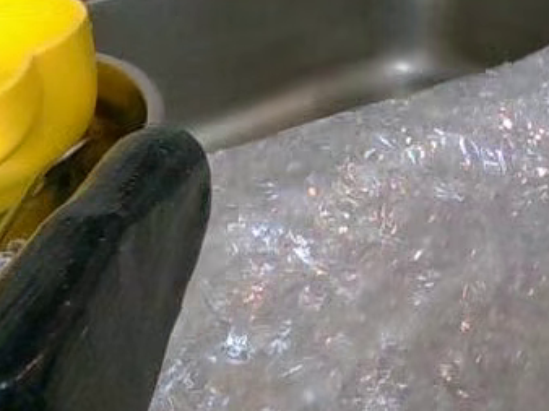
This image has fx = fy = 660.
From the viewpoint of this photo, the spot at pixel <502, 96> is 7 inches away.
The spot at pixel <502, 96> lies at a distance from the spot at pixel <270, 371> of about 4 inches.
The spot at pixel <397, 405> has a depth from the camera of 5 inches.
